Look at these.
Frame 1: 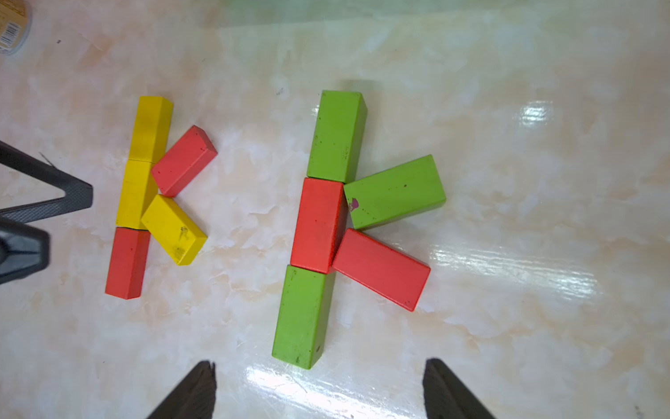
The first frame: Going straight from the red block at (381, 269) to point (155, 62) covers 29 cm.
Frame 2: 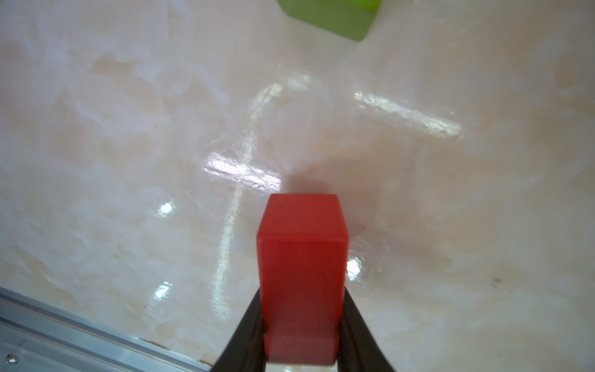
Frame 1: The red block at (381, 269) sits 19 cm from the camera.
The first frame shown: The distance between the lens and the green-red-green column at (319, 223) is 20 cm.
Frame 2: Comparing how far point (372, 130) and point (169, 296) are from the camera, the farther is point (169, 296).
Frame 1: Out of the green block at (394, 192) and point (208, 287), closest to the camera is the green block at (394, 192).
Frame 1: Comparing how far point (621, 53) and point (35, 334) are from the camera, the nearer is point (621, 53).
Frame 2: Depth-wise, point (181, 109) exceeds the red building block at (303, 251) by 3 cm.
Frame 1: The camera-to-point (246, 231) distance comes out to 25 cm.
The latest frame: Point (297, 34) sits 8 cm from the camera.
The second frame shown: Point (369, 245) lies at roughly 10 cm from the camera.
